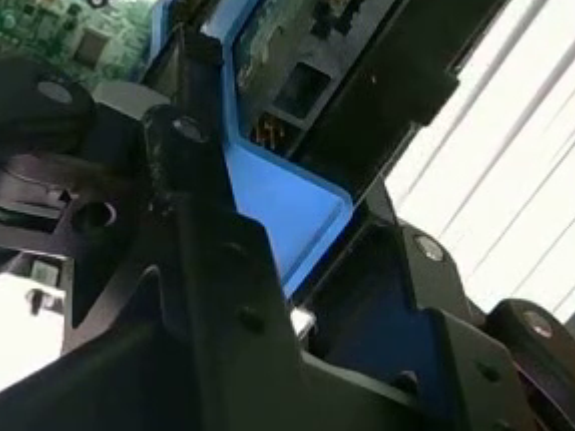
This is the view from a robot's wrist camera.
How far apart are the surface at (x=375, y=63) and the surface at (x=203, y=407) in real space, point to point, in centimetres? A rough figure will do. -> About 7 cm.
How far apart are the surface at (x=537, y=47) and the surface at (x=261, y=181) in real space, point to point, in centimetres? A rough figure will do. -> About 42 cm.
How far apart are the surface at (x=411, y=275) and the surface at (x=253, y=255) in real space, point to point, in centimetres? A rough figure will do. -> About 4 cm.
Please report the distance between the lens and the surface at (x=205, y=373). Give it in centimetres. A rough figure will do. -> About 8 cm.
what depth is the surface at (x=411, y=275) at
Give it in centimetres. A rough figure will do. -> About 12 cm.
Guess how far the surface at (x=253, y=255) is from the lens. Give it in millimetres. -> About 95 mm.
